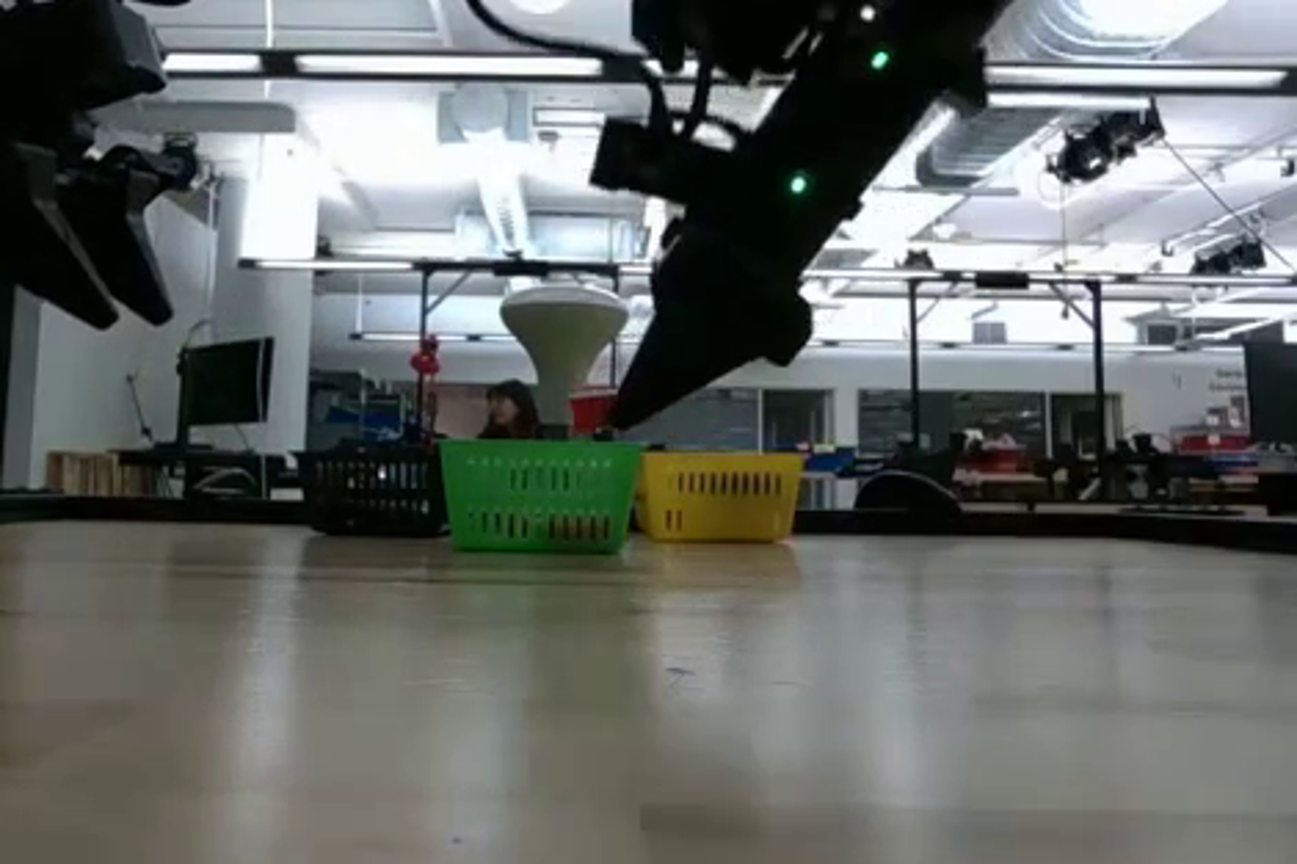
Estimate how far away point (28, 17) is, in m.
0.382
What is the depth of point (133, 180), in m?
0.443
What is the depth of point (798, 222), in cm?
38.7
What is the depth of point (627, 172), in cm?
37.5
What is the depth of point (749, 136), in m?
0.396
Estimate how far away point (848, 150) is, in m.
0.378
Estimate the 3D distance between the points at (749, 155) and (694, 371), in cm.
9.7
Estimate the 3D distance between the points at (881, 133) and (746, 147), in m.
0.056
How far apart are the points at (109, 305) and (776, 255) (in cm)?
29.1
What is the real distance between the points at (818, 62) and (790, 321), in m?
0.126
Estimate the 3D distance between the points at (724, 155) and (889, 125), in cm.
6.9
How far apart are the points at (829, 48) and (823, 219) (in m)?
0.071
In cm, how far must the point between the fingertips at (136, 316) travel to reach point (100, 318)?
2.5
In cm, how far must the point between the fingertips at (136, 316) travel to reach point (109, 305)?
2.6
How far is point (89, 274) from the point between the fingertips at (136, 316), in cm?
3.4
